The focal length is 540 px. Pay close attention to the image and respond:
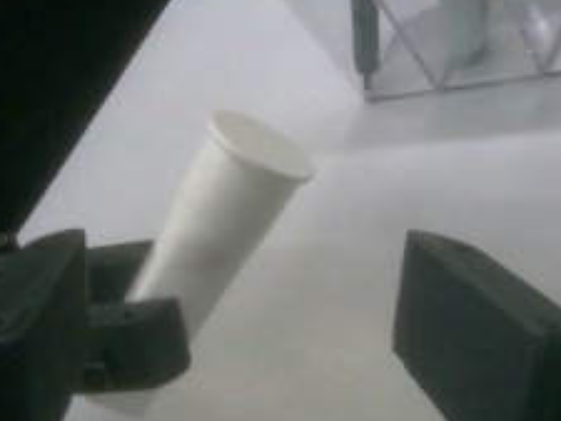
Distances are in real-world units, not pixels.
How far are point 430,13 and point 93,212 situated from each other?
0.284 metres

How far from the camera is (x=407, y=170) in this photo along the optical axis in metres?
0.233

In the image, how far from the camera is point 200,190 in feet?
0.390

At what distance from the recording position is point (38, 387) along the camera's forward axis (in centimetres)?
6.6

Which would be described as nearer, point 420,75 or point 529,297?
point 529,297

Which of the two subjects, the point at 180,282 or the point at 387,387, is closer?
the point at 180,282

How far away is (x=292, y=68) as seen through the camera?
0.342 m

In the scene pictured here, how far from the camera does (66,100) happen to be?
1.173 metres

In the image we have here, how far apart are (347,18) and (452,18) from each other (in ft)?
0.134

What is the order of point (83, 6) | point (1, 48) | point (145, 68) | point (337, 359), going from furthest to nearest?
1. point (83, 6)
2. point (1, 48)
3. point (145, 68)
4. point (337, 359)

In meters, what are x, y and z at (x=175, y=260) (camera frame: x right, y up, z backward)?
(-0.025, -0.012, -0.124)

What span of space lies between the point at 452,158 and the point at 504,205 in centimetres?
3.4

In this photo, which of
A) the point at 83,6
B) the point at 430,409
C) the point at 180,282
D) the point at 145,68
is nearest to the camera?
the point at 180,282

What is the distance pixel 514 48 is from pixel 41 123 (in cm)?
111.6

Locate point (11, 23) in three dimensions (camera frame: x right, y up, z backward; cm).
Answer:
(-57.1, 40.1, -109.0)

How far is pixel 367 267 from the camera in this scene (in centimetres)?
21.6

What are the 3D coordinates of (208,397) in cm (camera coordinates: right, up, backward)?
(-3.1, -7.9, -22.4)

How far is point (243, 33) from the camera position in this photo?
0.420m

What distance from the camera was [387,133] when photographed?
0.255 m

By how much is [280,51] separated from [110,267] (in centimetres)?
25.3

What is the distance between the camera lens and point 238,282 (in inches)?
10.06

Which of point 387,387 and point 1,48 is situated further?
point 1,48
